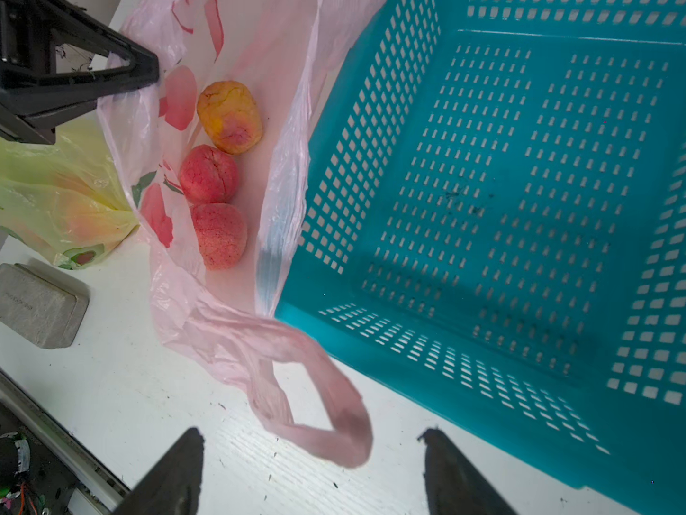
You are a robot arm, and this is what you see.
1. How far into the scene is the spot at (x=613, y=228), counting from the camera (inches)?
10.6
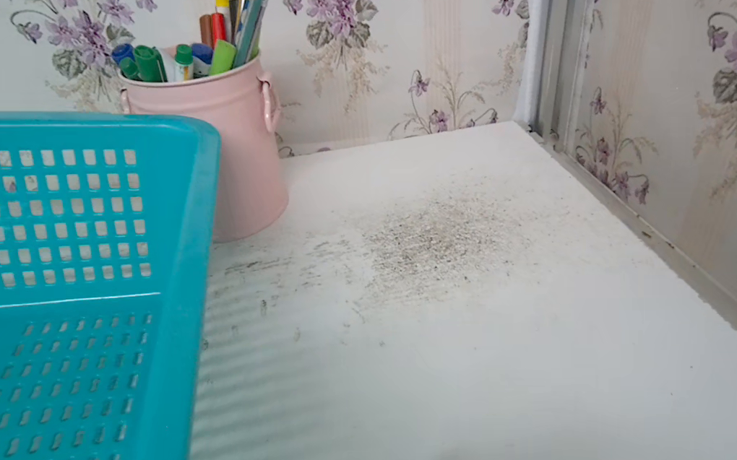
2. How far into the scene is the spot at (x=329, y=53), counting from the camera (inches)?
19.3
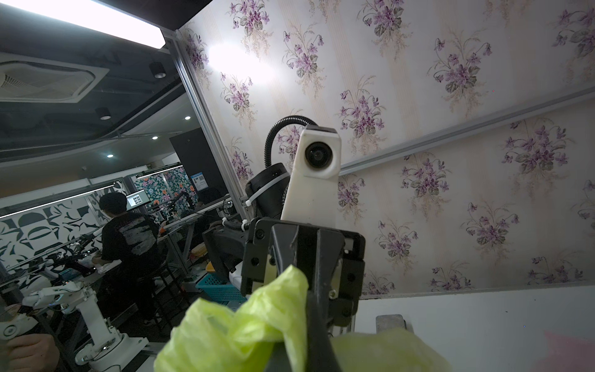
3. How far into the scene is the spot at (x=125, y=272), counting from the camera (inches)?
86.4
